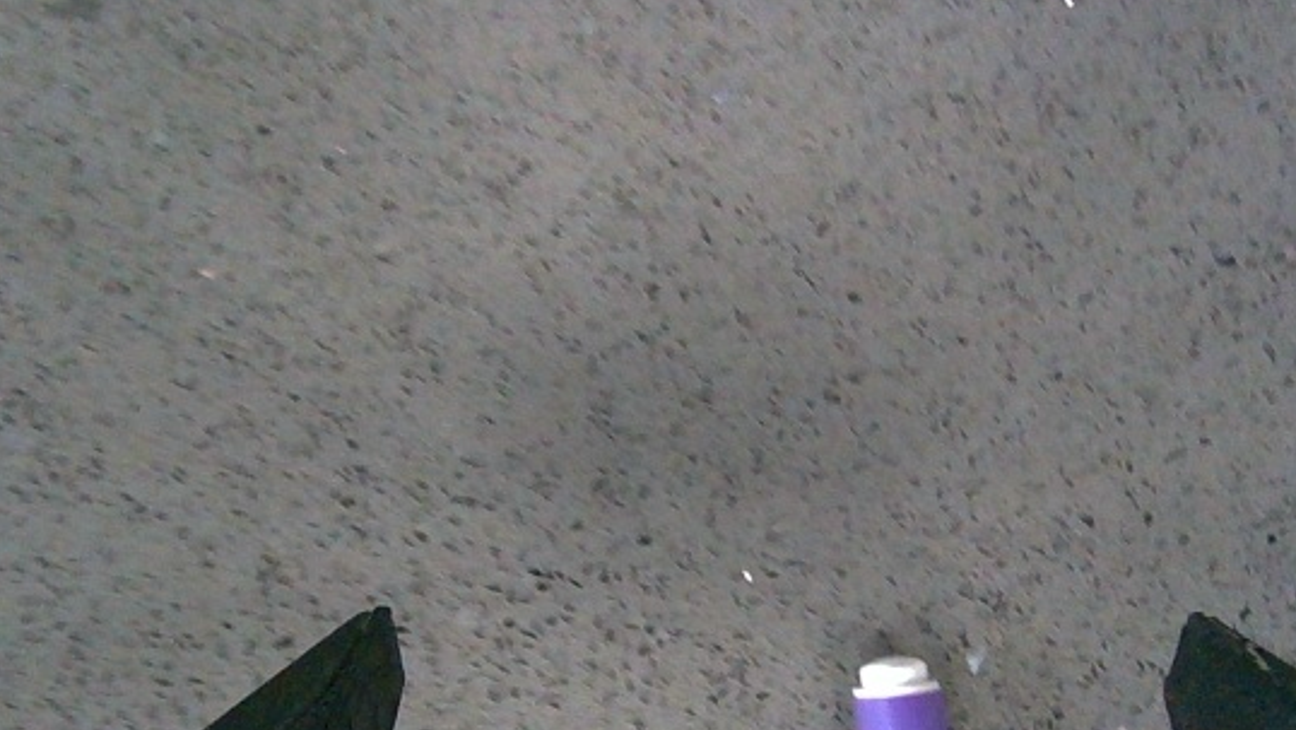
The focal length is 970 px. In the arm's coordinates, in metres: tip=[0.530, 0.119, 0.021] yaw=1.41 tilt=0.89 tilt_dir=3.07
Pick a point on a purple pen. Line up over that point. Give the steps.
Purple pen: pixel (899, 702)
Going straight down, the gripper lands at: (773, 719)
Gap right in the picture ≈ 0.021 m
Gap up in the picture ≈ 0.001 m
Picture right, in the arm's axes = (cos(yaw), sin(yaw)) = (cos(1.41), sin(1.41)) = (0.160, 0.987)
Picture up, in the arm's axes = (-sin(yaw), cos(yaw)) = (-0.987, 0.160)
Move = gap right × picture right + gap up × picture up = 0.021 × (0.160, 0.987) + 0.001 × (-0.987, 0.160) = (0.002, 0.021) m
Goal = tip + move = (0.530, 0.119) + (0.002, 0.021) = (0.532, 0.140) m
Length of the move = √(0.002² + 0.021²) = 0.021 m
Already lined up (within 0.02 m)? 0.021 ≥ 0.02, so no
